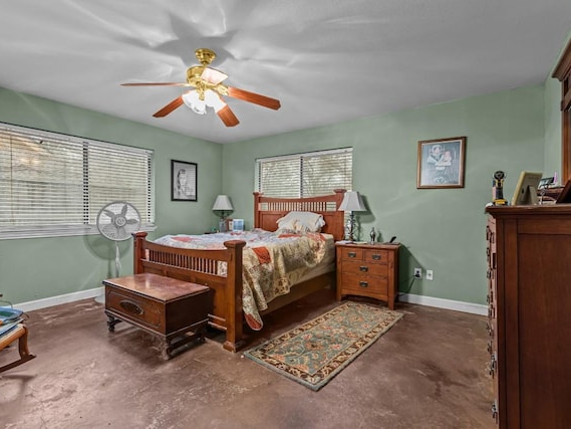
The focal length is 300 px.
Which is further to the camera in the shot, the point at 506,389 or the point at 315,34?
the point at 315,34

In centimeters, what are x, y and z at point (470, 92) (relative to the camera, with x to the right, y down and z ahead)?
(194, -128, 323)

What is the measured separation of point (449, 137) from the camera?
11.4ft

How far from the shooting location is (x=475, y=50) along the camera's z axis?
92.8 inches

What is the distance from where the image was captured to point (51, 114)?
334 centimetres

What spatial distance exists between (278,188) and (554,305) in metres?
4.00

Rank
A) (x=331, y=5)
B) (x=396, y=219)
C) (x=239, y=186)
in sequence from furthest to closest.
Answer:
(x=239, y=186)
(x=396, y=219)
(x=331, y=5)

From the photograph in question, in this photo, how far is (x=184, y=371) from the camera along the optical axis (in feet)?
6.75

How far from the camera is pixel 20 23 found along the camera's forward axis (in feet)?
6.39

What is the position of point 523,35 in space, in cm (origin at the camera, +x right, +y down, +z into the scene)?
(166, -125, 216)

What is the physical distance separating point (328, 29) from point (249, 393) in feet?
7.91

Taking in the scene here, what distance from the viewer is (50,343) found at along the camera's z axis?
242cm

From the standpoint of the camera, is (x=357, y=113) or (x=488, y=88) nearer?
(x=488, y=88)

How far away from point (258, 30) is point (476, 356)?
2.88m

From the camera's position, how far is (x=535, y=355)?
1143 mm

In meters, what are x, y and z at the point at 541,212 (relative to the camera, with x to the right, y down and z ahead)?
(0.91, -0.01, 1.10)

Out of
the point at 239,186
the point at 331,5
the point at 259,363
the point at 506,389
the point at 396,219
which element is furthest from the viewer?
the point at 239,186

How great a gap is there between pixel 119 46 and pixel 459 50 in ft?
8.48

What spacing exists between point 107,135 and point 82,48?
1.75m

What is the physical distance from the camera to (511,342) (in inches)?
46.3

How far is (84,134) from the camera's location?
3.61 m

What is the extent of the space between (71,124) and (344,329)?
151 inches
